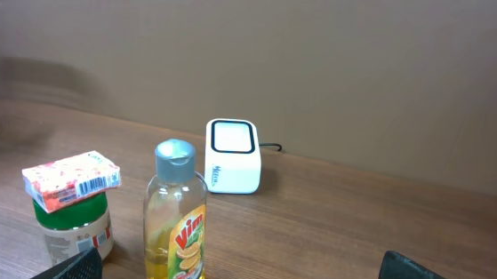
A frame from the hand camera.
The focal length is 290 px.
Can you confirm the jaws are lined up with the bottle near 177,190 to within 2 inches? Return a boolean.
false
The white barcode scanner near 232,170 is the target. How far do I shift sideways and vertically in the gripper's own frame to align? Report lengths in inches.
left: 0.6 inches; down: 5.2 inches
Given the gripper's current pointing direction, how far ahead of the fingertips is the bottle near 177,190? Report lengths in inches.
approx. 5.0 inches
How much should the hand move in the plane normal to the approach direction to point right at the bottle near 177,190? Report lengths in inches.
left: 2.0 inches; down: 1.8 inches
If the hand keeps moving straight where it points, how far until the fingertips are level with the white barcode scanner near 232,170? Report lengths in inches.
approx. 13.1 inches
